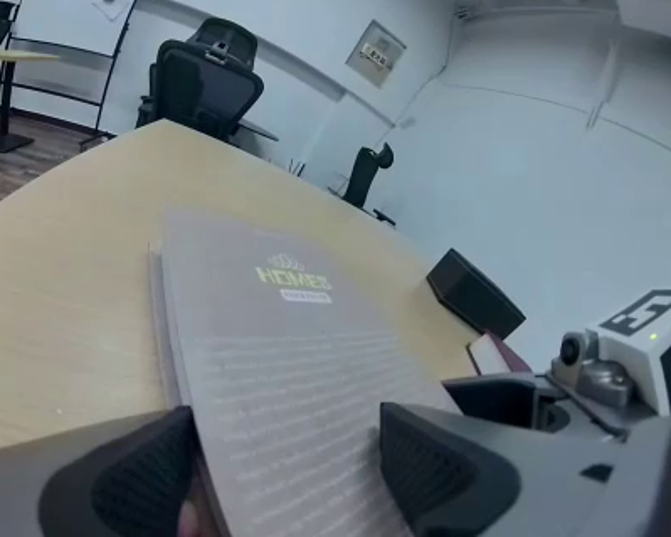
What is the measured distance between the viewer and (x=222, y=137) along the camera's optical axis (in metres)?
1.141

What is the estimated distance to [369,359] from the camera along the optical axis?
12.3cm

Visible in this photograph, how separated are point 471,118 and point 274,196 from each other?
2296 mm

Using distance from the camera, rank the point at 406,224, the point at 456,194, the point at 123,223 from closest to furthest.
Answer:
the point at 123,223 < the point at 456,194 < the point at 406,224

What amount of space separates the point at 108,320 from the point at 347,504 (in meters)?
0.138

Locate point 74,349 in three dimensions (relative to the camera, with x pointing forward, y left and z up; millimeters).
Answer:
(75, 118, -37)

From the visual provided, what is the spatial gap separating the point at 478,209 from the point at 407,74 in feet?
5.589

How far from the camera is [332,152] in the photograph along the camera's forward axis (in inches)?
104.21

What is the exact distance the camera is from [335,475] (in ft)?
0.234

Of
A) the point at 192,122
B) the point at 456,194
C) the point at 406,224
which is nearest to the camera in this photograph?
the point at 192,122

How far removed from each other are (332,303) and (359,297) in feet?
0.081

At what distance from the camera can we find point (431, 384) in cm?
16.3

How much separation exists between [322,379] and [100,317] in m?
0.119

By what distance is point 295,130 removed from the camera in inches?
95.69

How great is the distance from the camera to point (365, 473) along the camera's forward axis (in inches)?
3.07

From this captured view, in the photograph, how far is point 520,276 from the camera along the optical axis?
4.640 ft

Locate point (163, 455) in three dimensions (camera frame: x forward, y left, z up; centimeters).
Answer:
(5.2, 4.8, -5.5)

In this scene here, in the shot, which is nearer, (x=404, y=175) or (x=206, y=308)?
(x=206, y=308)

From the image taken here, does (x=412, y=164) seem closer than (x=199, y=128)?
No

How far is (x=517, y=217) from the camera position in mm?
1515

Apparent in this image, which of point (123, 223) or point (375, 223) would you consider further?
point (375, 223)

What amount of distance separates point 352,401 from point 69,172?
309 mm

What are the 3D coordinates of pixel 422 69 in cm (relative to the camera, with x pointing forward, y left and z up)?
(233.8, -100.3, 210.0)
